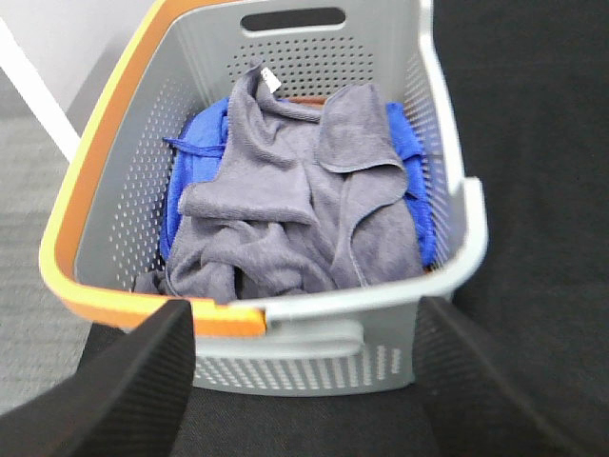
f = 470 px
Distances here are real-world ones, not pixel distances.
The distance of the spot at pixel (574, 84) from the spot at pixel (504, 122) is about 0.107 meters.
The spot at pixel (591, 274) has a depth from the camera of 0.424 meters.
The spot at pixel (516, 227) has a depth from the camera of 0.463 meters.
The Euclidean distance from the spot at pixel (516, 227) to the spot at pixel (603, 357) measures 0.134 meters.
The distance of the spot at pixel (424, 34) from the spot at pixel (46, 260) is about 0.342 meters.
